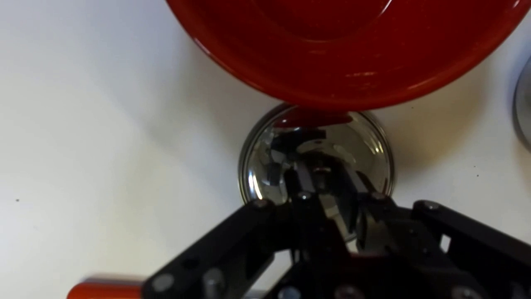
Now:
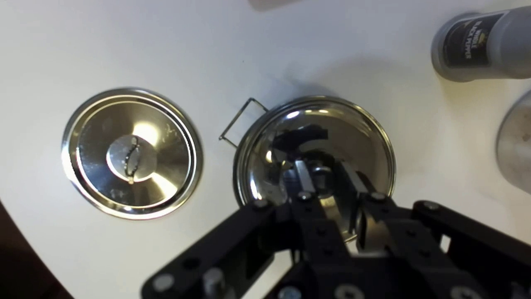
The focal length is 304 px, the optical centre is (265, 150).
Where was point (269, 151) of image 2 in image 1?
moved
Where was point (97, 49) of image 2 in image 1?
out of view
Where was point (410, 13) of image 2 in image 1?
out of view
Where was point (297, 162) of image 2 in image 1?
moved
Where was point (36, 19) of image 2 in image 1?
out of view
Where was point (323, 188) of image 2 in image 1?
moved
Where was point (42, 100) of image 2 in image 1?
out of view
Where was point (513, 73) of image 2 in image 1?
out of view
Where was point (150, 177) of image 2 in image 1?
out of view
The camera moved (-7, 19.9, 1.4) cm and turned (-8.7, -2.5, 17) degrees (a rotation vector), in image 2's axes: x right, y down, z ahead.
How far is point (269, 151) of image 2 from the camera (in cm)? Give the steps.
In image 1: it moved, so can't triangulate
Depth ≈ 19.3 cm
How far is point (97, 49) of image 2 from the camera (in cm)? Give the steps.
In image 1: out of view, so can't triangulate
Depth ≈ 20.8 cm
